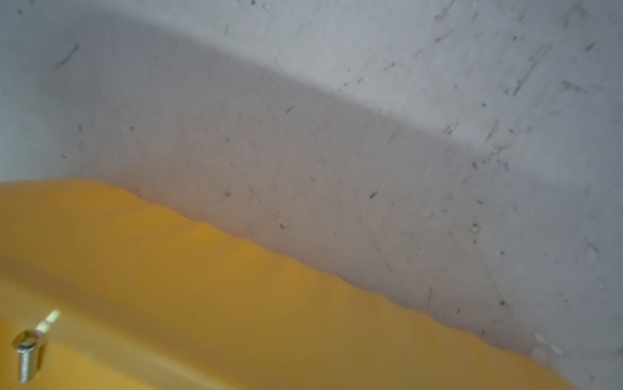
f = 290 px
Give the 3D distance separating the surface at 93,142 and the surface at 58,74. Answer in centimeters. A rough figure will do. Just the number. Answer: 3
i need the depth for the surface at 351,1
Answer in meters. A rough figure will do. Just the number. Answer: 0.09
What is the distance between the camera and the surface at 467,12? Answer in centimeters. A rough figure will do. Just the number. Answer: 8
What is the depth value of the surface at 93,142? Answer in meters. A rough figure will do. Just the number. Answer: 0.12
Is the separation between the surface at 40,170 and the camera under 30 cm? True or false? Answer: True.
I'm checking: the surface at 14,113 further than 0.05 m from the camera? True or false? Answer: True.
